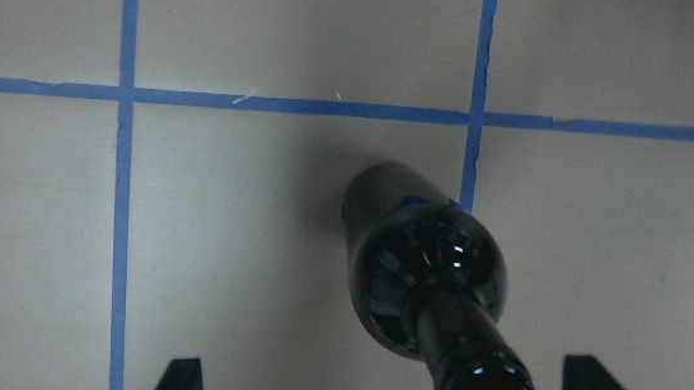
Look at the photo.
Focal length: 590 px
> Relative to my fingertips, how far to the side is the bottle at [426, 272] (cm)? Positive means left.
-2.7
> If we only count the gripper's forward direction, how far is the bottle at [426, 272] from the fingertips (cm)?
8.5
